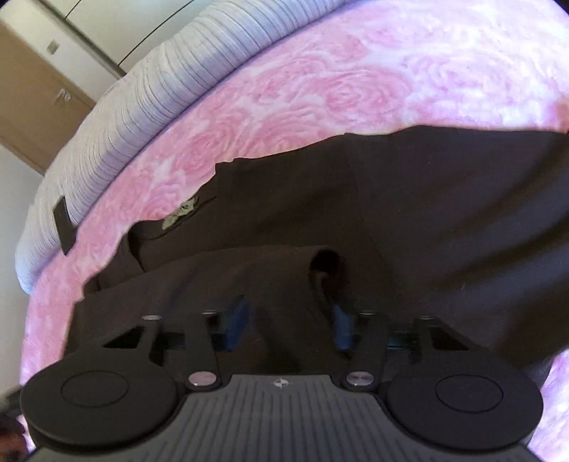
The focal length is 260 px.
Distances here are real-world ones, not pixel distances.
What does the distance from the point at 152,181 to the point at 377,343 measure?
38.8cm

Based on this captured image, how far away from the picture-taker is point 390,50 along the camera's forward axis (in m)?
0.22

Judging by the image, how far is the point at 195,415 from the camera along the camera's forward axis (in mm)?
45

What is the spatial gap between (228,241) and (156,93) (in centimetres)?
40.3

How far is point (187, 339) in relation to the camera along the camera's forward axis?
0.08 metres

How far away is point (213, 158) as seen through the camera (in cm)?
29.2

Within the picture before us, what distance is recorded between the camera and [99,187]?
20.05 inches

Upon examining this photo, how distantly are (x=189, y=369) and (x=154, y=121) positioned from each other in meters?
0.53

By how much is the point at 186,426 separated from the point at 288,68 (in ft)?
1.27

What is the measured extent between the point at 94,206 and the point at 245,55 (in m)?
0.48

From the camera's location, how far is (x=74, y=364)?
2.04 inches

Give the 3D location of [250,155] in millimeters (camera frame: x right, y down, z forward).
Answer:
(-28, -90, 258)

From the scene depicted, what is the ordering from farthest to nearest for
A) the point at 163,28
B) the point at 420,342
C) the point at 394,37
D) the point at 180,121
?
the point at 163,28 → the point at 180,121 → the point at 394,37 → the point at 420,342

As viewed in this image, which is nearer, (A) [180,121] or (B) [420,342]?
(B) [420,342]

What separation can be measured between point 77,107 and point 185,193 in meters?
1.95

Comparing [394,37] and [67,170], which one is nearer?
[394,37]

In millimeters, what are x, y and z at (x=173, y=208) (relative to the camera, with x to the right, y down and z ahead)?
(-121, -42, 291)

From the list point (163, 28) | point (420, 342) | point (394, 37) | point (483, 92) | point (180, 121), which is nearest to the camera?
point (420, 342)

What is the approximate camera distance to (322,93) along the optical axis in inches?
9.49

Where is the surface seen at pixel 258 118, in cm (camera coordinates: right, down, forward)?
(-2.2, -14.4, 28.0)

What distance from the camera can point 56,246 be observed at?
0.57 m

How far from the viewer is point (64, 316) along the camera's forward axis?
39.9cm

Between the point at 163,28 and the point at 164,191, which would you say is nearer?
the point at 164,191
